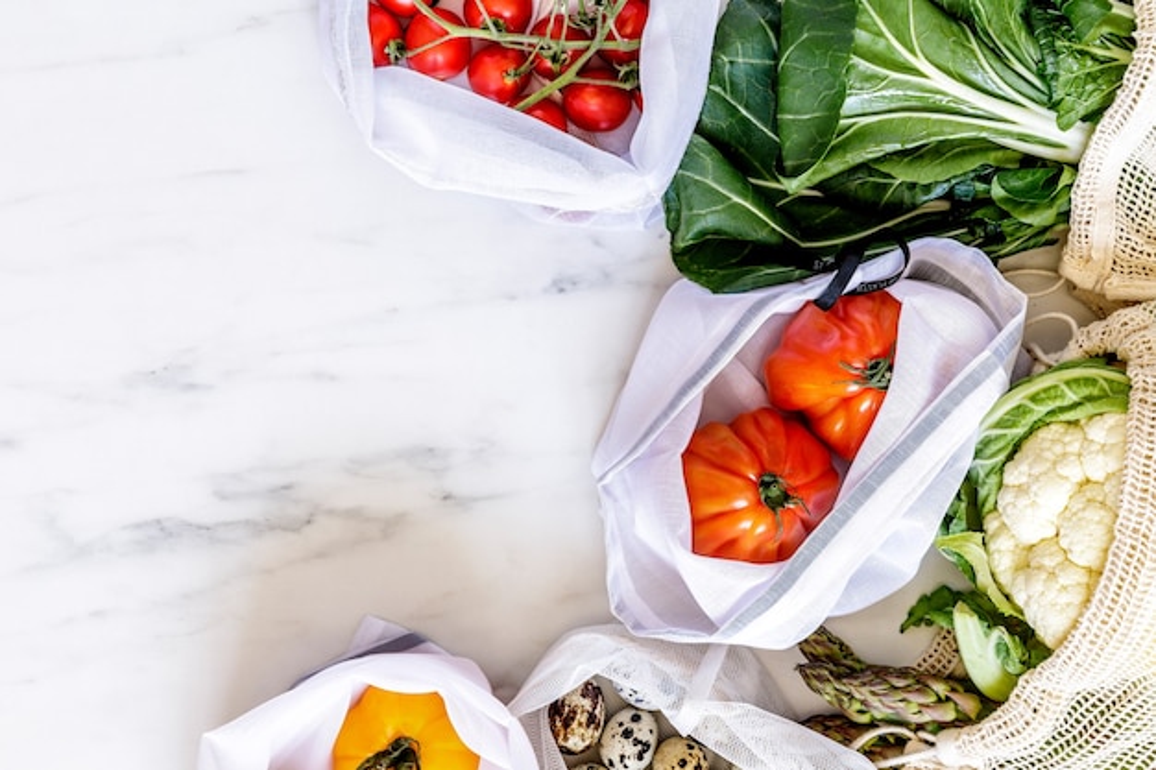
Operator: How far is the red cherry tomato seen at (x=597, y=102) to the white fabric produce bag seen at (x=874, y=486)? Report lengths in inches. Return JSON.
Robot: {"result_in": 9.2}
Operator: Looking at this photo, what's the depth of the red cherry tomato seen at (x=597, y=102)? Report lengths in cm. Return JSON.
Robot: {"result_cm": 81.9}
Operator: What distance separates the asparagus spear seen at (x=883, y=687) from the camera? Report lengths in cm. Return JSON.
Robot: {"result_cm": 82.0}
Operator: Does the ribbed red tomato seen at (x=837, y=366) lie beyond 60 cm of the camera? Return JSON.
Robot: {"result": true}
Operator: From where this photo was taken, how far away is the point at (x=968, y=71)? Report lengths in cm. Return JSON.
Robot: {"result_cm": 78.2}
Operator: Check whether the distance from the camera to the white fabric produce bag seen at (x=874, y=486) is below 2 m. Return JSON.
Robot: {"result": true}
